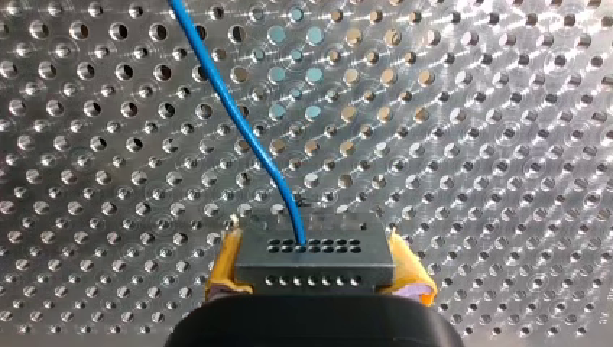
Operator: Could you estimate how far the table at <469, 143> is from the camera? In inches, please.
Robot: 9.9 inches
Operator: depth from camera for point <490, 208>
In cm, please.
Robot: 26.8 centimeters
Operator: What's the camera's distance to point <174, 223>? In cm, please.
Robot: 26.9 centimeters
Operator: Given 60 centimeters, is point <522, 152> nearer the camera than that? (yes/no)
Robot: Yes
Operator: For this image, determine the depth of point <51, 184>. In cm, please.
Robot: 25.7 centimeters
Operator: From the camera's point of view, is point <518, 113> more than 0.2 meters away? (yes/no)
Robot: Yes
